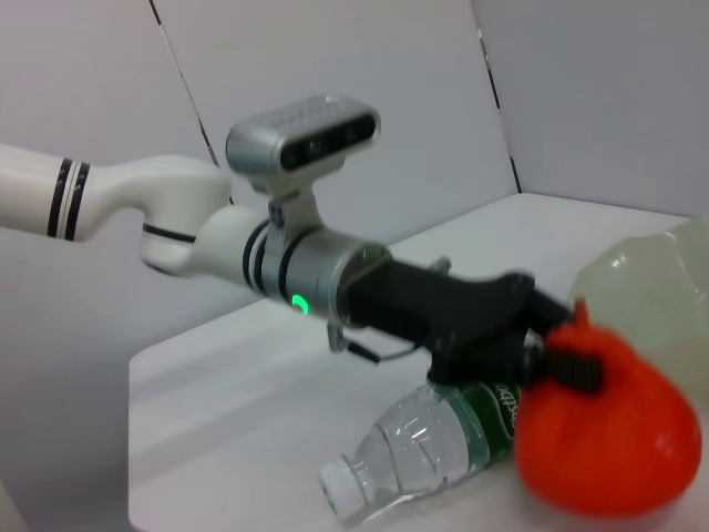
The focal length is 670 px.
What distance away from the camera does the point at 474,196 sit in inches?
38.19

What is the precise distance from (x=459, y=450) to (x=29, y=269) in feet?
2.013

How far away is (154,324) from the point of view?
866 mm

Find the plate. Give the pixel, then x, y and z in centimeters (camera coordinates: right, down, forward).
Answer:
[647,276], at (22.2, 0.7, 52.6)

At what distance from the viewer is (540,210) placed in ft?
2.890

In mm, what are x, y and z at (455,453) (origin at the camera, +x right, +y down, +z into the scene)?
(55, 110, 397)

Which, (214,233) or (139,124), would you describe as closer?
(214,233)

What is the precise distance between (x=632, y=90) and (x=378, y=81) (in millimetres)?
321

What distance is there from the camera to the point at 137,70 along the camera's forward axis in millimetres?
783

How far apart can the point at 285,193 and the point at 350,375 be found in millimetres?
261

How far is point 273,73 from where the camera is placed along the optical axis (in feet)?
2.741

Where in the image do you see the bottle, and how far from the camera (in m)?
[427, 442], 0.397 m

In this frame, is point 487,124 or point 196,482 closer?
point 196,482

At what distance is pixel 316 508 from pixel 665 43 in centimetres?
52.1

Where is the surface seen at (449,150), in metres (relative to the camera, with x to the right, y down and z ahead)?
(0.122, -0.164, 0.939)

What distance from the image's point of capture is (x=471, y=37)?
91.0cm

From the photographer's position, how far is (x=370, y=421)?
520 millimetres

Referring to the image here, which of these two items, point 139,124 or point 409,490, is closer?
point 409,490

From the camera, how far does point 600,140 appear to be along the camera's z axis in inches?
30.61
